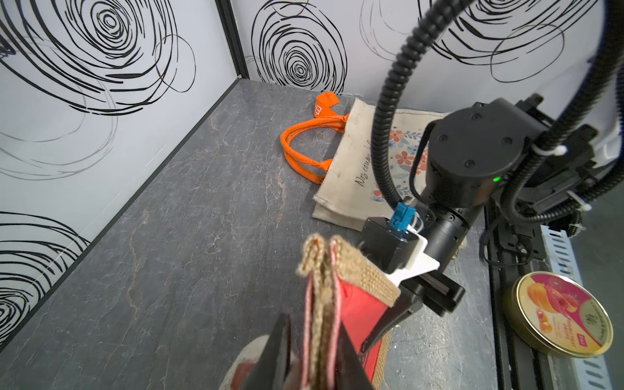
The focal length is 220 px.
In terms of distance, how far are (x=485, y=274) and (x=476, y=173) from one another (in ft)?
1.02

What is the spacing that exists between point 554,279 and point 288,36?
76.6cm

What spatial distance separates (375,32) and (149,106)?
58.0cm

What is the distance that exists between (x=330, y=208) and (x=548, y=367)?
1.206 feet

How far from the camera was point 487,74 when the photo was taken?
21.58 inches

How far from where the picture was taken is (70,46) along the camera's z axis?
1.209 feet

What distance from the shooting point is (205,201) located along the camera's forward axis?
47.1 centimetres

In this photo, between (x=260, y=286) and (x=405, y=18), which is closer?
(x=260, y=286)

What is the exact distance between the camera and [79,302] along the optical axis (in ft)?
1.23

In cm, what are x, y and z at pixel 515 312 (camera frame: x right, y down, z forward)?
(29.3, 15.4, 31.0)

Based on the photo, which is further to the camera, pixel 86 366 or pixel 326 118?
pixel 326 118

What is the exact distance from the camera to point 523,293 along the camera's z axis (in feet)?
1.02

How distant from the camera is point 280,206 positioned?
0.46 m

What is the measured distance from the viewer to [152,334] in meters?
0.34

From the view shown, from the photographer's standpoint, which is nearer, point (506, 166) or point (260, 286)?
point (506, 166)

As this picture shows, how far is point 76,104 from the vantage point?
0.39 meters

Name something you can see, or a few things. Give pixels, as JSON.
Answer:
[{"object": "bag", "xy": [358, 304]}]

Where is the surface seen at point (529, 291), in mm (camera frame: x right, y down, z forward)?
(314, 126, 311)
